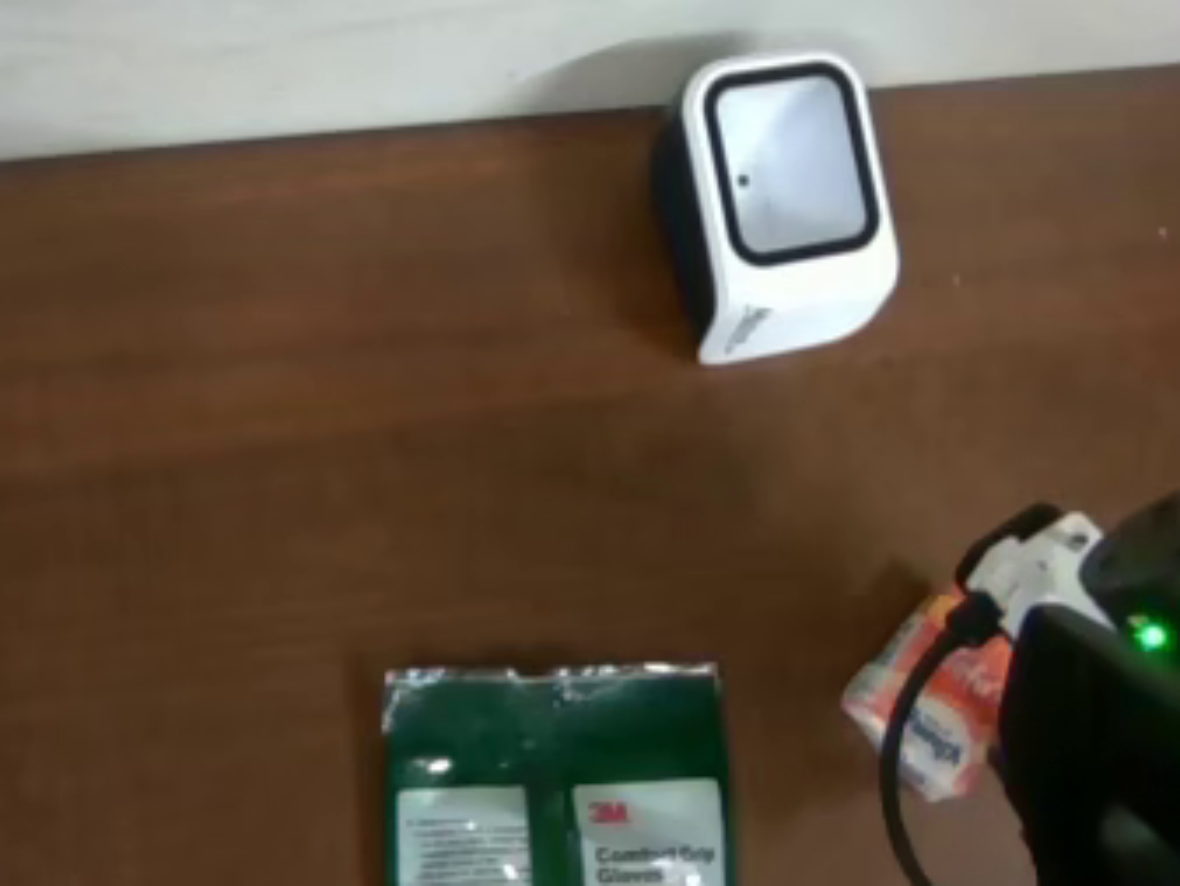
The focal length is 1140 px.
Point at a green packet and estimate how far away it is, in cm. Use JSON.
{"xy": [554, 768], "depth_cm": 45.4}
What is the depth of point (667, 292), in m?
0.552
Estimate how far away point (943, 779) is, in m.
0.436
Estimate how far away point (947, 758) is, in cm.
43.3
